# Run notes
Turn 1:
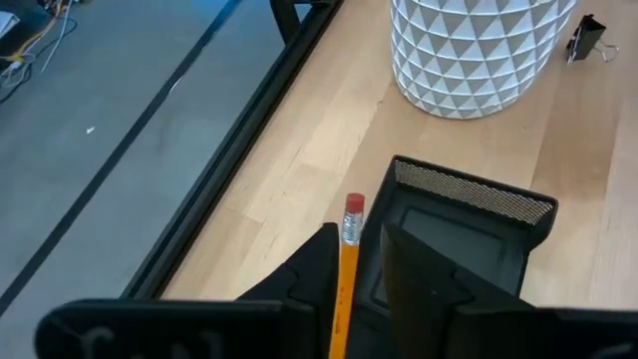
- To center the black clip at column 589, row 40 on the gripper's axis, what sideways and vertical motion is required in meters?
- 0.214 meters right, 0.076 meters up
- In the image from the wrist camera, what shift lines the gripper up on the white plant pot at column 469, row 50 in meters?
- 0.088 meters right, 0.066 meters up
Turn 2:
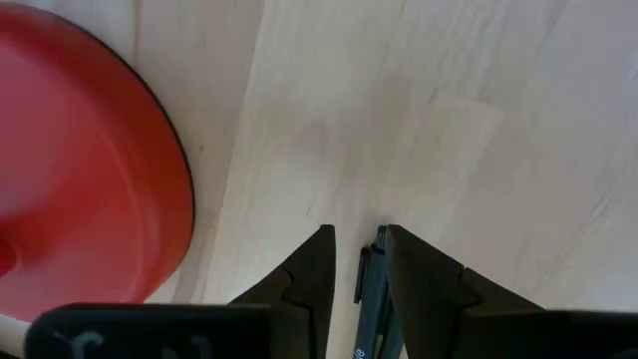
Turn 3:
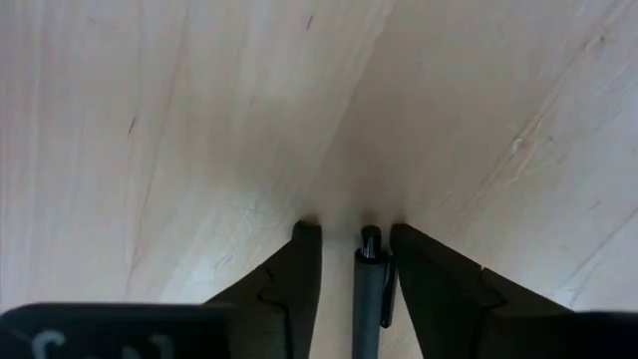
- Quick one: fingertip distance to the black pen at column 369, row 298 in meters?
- ~0.020 meters
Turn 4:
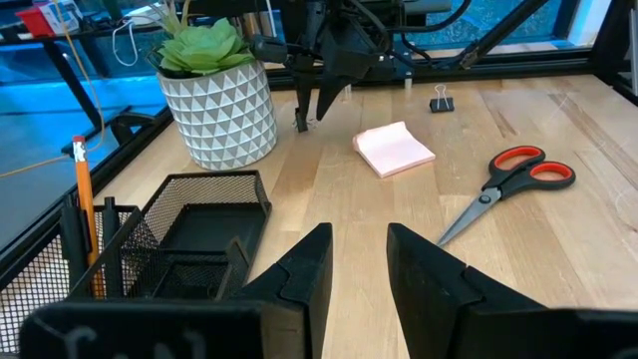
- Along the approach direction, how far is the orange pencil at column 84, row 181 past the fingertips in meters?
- ~0.113 meters
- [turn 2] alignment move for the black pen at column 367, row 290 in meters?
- 0.011 meters right, 0.041 meters down
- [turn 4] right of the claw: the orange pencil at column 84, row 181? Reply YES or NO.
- NO
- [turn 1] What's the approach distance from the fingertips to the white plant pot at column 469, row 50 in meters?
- ~0.137 meters
